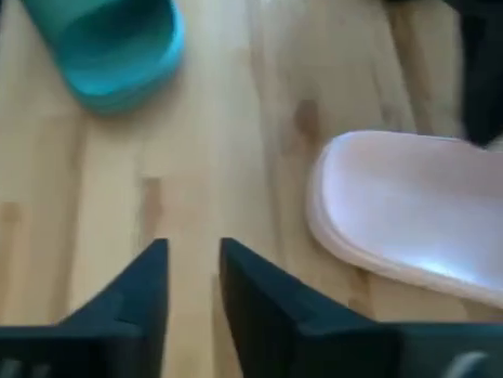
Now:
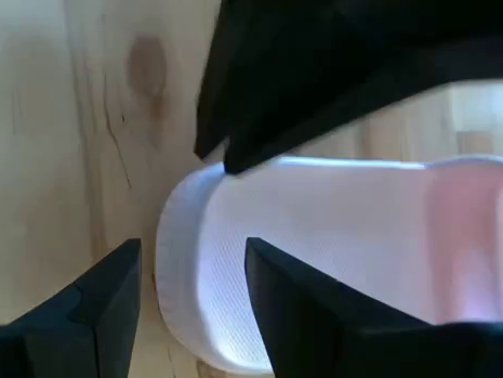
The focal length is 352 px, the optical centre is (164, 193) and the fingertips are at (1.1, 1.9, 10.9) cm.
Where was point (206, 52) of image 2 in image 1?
[348, 100]
